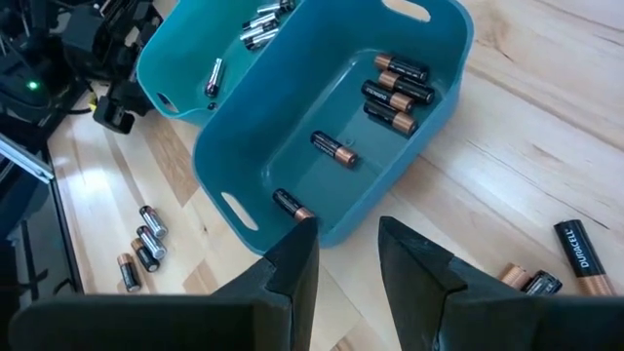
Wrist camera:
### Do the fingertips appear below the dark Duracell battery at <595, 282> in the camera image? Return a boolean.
False

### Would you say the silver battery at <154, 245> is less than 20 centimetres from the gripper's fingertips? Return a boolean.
False

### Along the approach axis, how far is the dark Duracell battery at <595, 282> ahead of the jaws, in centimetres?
4.9

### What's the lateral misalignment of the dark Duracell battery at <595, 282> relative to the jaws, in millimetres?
145 to the right

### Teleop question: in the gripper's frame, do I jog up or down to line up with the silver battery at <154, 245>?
down

